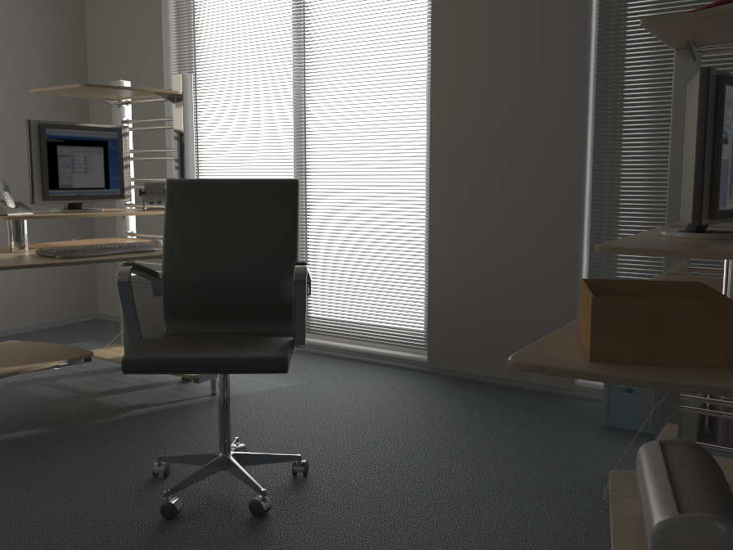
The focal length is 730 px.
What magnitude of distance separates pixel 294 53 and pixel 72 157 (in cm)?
153

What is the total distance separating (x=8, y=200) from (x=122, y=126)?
683 millimetres

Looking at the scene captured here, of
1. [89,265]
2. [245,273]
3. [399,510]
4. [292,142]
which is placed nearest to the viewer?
[399,510]

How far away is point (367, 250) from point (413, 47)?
119 centimetres

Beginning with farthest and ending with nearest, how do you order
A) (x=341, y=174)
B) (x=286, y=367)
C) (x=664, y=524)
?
(x=341, y=174)
(x=286, y=367)
(x=664, y=524)

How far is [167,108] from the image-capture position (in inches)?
191

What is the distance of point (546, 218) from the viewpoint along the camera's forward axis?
352cm

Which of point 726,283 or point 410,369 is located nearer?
point 726,283

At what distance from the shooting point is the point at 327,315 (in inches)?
172

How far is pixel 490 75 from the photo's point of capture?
11.8ft

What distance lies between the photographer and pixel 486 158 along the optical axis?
3651mm

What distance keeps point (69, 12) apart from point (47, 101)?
67cm

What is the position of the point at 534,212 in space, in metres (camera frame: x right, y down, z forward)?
(0.82, -0.31, 3.55)

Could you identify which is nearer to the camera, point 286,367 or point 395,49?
point 286,367

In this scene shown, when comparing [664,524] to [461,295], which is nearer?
[664,524]

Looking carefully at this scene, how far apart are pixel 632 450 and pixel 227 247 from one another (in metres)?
1.73

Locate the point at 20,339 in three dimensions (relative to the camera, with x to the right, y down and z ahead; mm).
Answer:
(-2276, 422, 4721)

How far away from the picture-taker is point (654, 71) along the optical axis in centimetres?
325

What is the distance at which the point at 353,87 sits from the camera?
13.9 feet

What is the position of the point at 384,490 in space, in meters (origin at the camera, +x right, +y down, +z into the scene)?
(0.06, 0.73, 2.46)

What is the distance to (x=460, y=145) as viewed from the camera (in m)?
3.72

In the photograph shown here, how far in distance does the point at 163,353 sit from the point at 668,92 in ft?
8.08

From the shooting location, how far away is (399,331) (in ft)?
13.5
